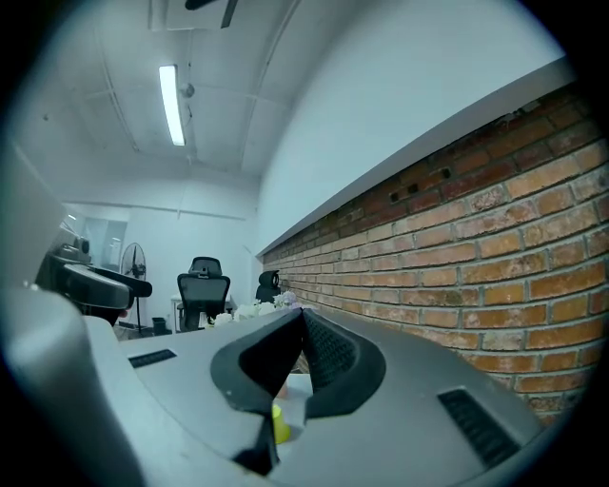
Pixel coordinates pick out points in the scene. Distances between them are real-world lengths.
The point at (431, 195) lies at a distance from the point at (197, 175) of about 342 centimeters.
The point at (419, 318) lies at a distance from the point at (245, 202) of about 298 centimeters.
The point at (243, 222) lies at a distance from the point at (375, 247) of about 255 centimeters.
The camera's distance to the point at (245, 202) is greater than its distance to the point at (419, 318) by 236 centimeters.
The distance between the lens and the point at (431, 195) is 35 centimeters.
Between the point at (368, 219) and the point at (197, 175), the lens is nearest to the point at (368, 219).
